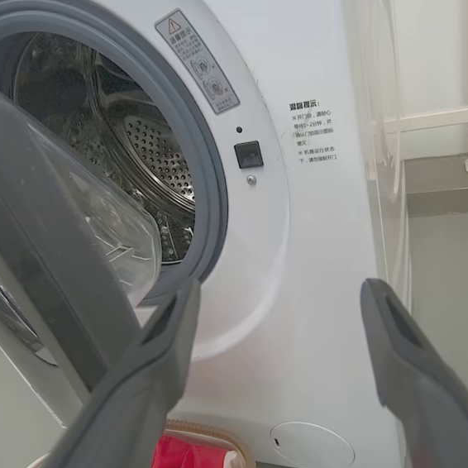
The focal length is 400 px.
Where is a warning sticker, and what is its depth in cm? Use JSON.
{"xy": [174, 27], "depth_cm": 29.3}
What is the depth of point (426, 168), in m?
1.039
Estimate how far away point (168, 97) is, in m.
0.319
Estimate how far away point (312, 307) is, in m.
0.363
